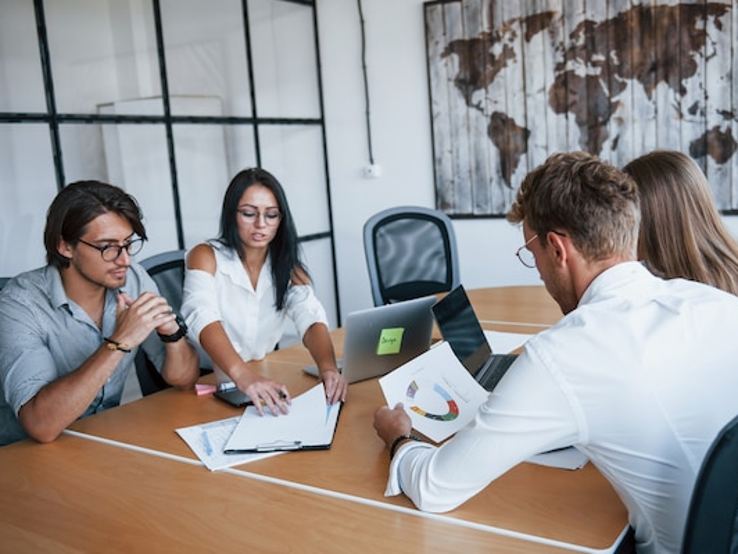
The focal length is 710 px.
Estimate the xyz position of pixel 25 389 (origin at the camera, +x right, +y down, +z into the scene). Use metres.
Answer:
(-0.81, 0.26, 1.68)

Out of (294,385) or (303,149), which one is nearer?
(294,385)

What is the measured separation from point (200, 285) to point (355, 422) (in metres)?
0.80

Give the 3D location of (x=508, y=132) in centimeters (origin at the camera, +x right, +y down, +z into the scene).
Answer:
(82, -85, 414)

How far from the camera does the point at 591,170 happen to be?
46.3 inches

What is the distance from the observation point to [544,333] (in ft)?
3.51

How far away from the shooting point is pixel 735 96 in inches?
139

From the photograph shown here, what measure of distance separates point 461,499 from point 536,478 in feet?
0.73

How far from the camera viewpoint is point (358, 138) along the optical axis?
15.5 ft

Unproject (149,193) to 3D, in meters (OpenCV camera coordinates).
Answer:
(-1.12, -0.43, 3.64)

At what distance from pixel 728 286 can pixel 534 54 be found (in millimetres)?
2746

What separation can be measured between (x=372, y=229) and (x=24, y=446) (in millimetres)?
1923

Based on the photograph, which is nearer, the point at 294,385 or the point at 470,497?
the point at 470,497

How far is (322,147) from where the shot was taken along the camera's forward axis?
4853mm

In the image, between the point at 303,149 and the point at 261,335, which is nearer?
the point at 261,335

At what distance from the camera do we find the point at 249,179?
2.34 m

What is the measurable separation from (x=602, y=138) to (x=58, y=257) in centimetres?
297

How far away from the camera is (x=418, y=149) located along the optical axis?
451 cm

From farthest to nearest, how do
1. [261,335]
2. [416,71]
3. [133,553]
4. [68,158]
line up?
[416,71]
[68,158]
[261,335]
[133,553]

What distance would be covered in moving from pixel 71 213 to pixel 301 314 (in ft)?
2.62

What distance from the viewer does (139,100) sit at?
3582 mm

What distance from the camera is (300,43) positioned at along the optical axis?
4673mm

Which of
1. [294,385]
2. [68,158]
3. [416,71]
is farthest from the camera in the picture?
[416,71]
